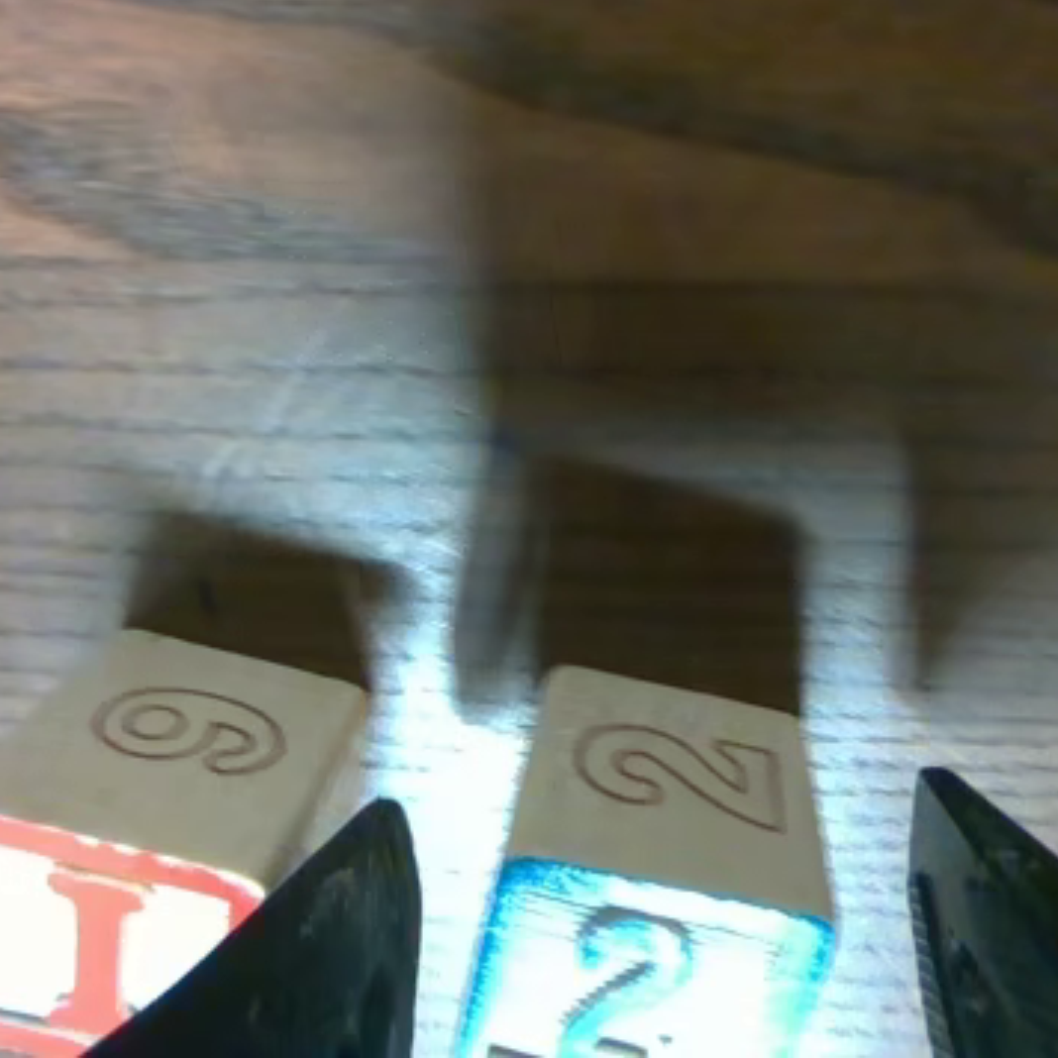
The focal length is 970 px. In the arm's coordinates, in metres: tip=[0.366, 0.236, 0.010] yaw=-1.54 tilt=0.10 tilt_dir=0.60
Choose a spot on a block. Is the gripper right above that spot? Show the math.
Block: at (661, 919)
Going straight down, the gripper lands at: (633, 872)
Gap right in the picture ≈ 0.003 m
Gap up in the picture ≈ 0.005 m, ignoring height (the point only appears below the landing spot because of the viewpoint)
Picture right, in the arm's axes = (cos(yaw), sin(yaw)) = (cos(-1.54), sin(-1.54)) = (0.031, -1.000)
Picture up, in the arm's axes = (-sin(yaw), cos(yaw)) = (1.000, 0.031)
Move = gap right × picture right + gap up × picture up = 0.003 × (0.031, -1.000) + 0.005 × (1.000, 0.031) = (0.005, -0.003) m
Target = tip + move = (0.366, 0.236) + (0.005, -0.003) = (0.371, 0.233) m
Length of the move = √(0.005² + (-0.003)²) = 0.006 m
Lined up (within 0.02 m)? 0.006 < 0.02, so yes
